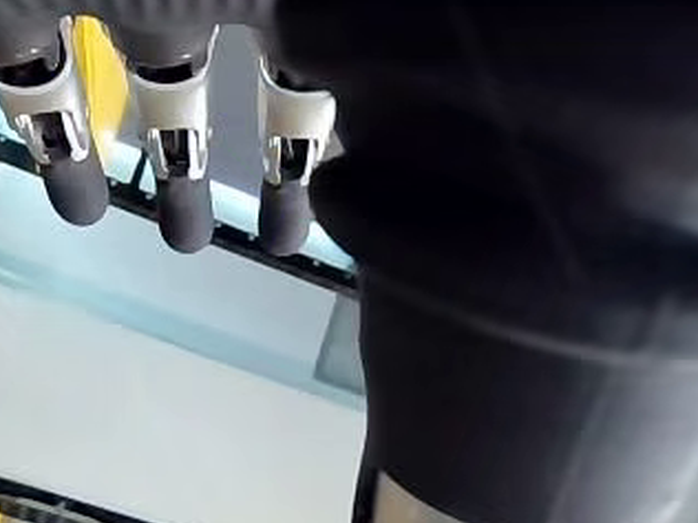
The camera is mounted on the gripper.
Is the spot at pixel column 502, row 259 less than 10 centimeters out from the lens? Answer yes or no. yes
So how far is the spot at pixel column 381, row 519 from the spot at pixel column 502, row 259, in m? 0.05 meters
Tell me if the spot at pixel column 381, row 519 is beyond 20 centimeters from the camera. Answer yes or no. no
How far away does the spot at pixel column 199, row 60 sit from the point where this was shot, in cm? 15 centimeters
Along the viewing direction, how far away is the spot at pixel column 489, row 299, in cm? 7 centimeters
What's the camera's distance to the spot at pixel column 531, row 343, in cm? 7 centimeters
